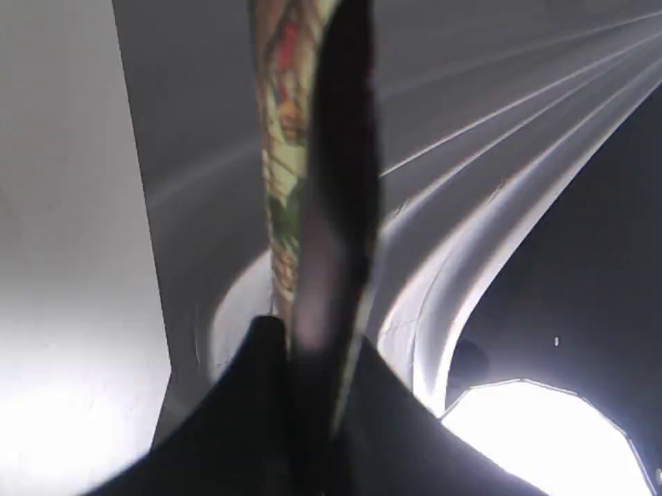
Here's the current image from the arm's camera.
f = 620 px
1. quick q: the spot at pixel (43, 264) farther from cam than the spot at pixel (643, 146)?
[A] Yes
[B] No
[B] No
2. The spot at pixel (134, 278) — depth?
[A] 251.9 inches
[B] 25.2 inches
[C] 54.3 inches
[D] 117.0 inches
[B] 25.2 inches
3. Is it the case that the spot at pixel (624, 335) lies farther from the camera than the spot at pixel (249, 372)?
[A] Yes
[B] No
[A] Yes
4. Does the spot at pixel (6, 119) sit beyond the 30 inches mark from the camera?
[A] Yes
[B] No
[B] No
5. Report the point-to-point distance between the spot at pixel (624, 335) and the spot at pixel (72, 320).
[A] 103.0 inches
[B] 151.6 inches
[B] 151.6 inches
